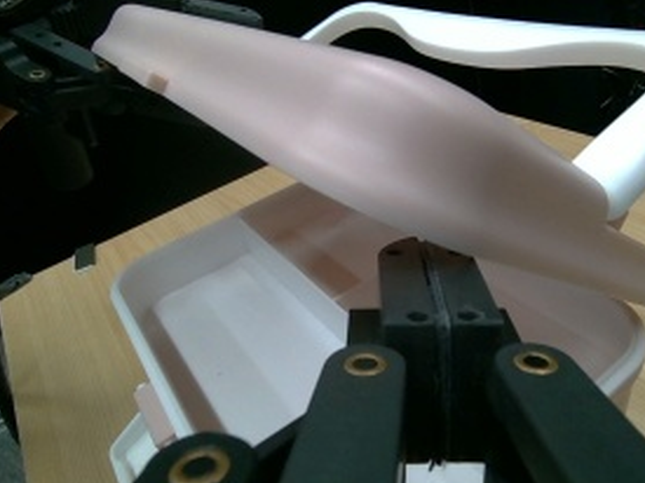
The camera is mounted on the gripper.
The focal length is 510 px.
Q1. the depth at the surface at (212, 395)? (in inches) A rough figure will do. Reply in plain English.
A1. Estimated at 9 inches.

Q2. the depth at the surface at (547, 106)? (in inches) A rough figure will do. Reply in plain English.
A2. Estimated at 68 inches.

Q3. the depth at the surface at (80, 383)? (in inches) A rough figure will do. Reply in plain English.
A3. Estimated at 17 inches.

